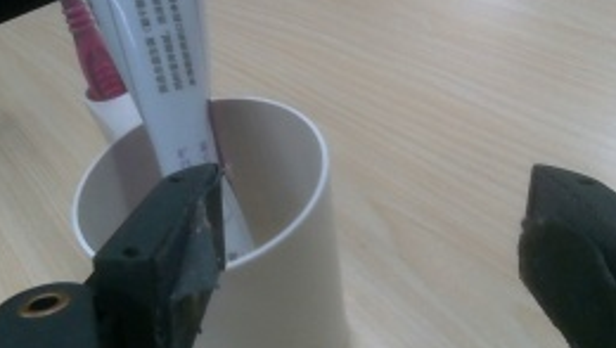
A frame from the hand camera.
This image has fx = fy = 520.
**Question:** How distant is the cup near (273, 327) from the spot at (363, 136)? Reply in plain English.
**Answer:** I'd say 17.0 centimeters.

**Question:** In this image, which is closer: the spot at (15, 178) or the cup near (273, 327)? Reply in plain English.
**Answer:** Should be the cup near (273, 327).

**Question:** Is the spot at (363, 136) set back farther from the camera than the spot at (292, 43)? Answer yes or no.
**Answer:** No.

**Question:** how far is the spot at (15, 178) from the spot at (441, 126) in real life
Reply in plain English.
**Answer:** Just about 26.5 centimeters.

